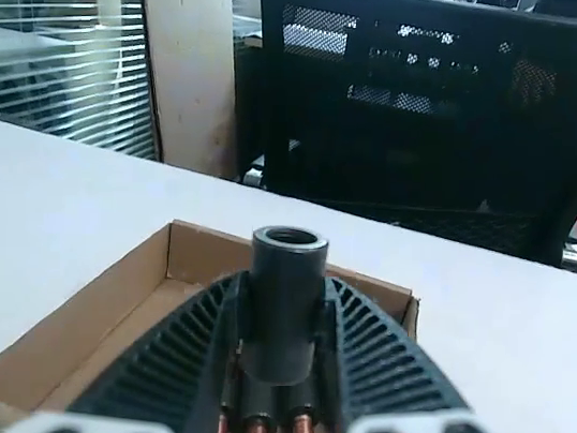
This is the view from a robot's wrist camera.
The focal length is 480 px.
- Length of the straight line joining the dark chair near 426,112 and point 461,131?
- 5.8cm
- Looking at this photo, what's the depth of the dark chair near 426,112?
- 67.4cm
- From where this photo was taken, how far away is the box near 105,322?
- 26.3cm
- Quick one: point 169,154 or point 455,80, which is farther out from the camera?
- Point 169,154
- From the camera's point of view, is point 192,374 more than 4cm away? Yes or no?
- Yes
- which one is more distant point 407,413 or point 450,137
- Point 450,137
